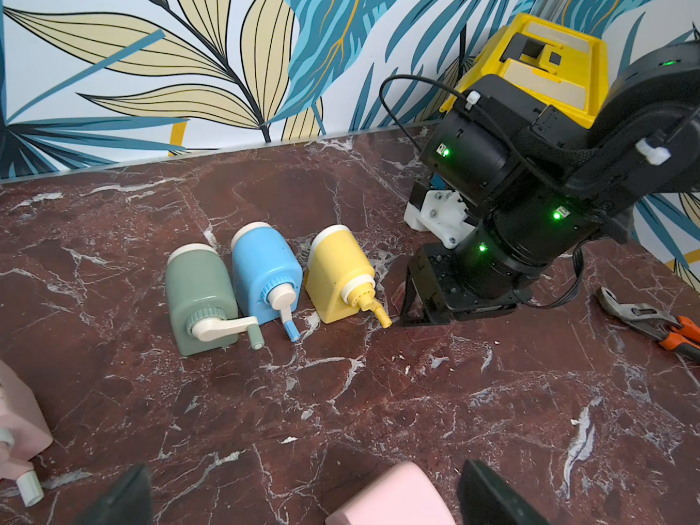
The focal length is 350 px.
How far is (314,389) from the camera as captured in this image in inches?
13.32

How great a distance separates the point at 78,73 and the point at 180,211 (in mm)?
195

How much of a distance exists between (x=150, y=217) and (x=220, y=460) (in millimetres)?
291

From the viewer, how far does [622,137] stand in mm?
212

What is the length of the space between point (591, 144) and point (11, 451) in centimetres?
42.9

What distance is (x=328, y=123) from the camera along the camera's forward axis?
65.3 cm

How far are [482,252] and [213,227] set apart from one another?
314 mm

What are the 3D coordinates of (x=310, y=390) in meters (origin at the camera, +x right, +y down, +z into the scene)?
(-0.041, 0.119, 0.336)

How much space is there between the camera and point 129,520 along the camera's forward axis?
73 mm

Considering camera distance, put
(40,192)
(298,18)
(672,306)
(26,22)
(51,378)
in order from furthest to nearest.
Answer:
1. (672,306)
2. (298,18)
3. (40,192)
4. (26,22)
5. (51,378)

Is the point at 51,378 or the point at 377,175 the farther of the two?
the point at 377,175

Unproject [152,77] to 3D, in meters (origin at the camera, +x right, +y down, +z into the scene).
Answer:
(-0.267, -0.232, 0.444)

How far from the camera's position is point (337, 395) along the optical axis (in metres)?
0.341

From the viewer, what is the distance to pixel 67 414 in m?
0.266

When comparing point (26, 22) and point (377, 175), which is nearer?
point (26, 22)

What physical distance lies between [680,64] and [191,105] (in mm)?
511

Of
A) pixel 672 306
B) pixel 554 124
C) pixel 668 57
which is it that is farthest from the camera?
pixel 672 306

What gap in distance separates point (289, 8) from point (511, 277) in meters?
0.445

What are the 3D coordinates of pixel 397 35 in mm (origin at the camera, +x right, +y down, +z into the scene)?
(73, -353, 610)

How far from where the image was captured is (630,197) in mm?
221

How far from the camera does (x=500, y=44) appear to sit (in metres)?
0.523

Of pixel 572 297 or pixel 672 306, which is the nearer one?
pixel 572 297

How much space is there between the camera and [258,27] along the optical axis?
481 millimetres
